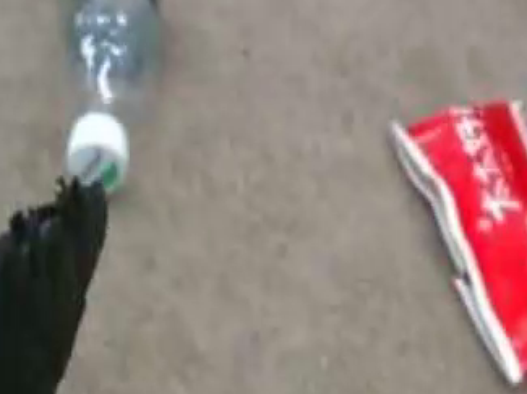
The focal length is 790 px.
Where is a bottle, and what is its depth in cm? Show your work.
Pixel: (112, 5)
Opposite edges: (67, 48), (159, 48)
Apparent size = 159 - 67 = 92 px
Actual size ≈ 5.4 cm
Depth = focal length · actual size / apparent size = 790 · 5.4 / 92 = 46.4 cm
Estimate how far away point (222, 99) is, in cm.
51.2
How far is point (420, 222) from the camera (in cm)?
48.6
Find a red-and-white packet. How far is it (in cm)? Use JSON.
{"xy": [518, 211], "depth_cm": 48.0}
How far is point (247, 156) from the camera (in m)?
0.48
